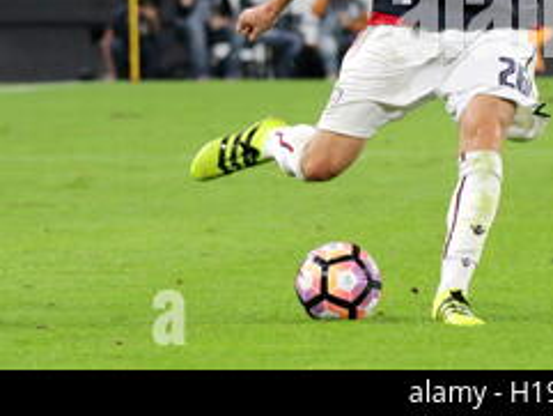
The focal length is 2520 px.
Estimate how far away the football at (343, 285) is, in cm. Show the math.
Endpoints: (294, 281), (382, 281)
Real span: about 32.8 cm
Span in the image = 382 - 294 = 88 px
Depth = focal length * real span / span in the image = 2520 * 32.8 / 88 = 939.3 cm
